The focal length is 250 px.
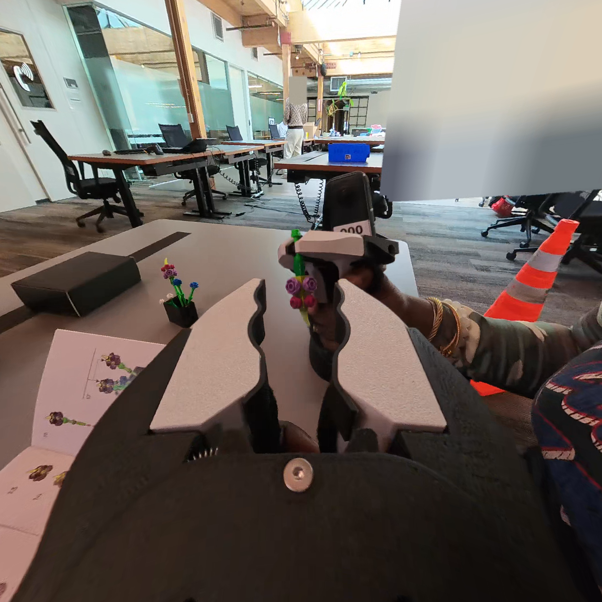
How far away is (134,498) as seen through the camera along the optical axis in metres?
0.046

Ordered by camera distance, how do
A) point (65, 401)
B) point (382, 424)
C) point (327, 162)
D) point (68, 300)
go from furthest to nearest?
point (327, 162)
point (68, 300)
point (65, 401)
point (382, 424)

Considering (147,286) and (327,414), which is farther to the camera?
(147,286)

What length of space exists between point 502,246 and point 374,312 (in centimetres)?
310.1

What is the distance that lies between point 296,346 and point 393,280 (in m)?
0.256

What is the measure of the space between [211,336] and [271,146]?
15.201ft

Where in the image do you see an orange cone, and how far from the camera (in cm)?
(534, 277), 90.4 cm

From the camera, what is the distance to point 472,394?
0.225ft

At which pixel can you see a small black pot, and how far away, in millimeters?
(181, 312), 341 millimeters

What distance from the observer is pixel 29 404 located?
0.254 m

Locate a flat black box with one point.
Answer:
(76, 283)

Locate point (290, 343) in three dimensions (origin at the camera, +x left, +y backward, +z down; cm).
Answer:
(1.4, -33.2, 5.6)

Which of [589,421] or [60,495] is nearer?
[60,495]

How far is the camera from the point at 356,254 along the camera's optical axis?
168 millimetres

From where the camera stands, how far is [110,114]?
14.183 ft

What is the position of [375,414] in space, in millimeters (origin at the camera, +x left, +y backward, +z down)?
(-19, -64, 29)

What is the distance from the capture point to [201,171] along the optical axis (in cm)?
298.3

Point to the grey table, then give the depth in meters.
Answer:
[224,254], 0.575 meters

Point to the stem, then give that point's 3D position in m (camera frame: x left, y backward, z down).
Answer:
[299, 277], at (0.001, -0.147, -0.014)

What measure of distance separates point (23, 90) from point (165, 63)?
2109mm

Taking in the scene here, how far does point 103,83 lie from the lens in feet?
13.453

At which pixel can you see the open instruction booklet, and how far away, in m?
(75, 384), 0.216 m

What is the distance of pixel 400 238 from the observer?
2.630m
